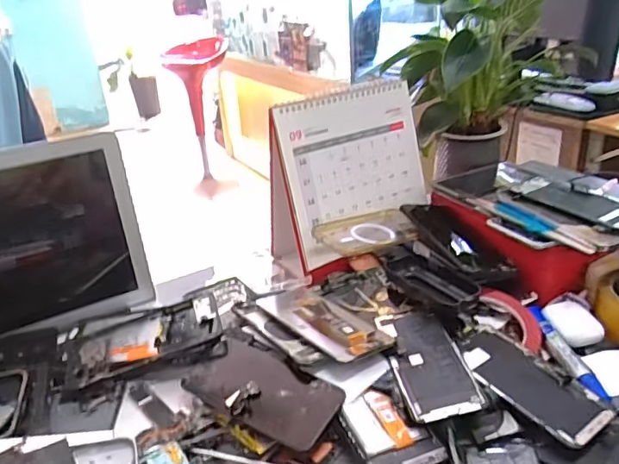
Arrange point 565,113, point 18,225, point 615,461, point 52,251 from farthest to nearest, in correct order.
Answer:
point 565,113, point 18,225, point 52,251, point 615,461

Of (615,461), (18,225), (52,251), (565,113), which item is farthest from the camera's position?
(565,113)

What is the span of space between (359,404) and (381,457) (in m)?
0.05

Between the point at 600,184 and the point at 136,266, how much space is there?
2.542ft

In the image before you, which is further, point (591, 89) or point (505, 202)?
point (591, 89)

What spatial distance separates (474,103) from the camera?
775 millimetres

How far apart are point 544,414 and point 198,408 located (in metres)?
0.30

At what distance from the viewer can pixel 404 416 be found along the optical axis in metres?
0.45

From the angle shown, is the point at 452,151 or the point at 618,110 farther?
the point at 618,110

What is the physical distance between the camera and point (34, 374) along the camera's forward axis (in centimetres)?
51.9

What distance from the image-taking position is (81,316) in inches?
24.42

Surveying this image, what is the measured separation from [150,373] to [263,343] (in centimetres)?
11.7

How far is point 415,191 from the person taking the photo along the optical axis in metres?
0.72

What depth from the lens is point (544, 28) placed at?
1408mm

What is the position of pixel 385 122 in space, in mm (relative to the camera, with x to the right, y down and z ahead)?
(100, -144, 689)

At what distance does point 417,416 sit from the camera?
0.45 metres

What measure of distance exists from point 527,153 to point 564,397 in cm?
117.8

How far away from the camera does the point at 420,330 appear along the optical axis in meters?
0.53

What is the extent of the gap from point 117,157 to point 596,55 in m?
1.24

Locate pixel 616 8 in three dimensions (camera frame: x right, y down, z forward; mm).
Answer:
(737, -536, 1257)

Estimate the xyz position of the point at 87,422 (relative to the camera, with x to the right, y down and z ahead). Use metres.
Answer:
(-0.204, 0.174, 0.481)

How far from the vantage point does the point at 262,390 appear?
48.1 centimetres

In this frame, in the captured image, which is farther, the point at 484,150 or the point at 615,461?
the point at 484,150
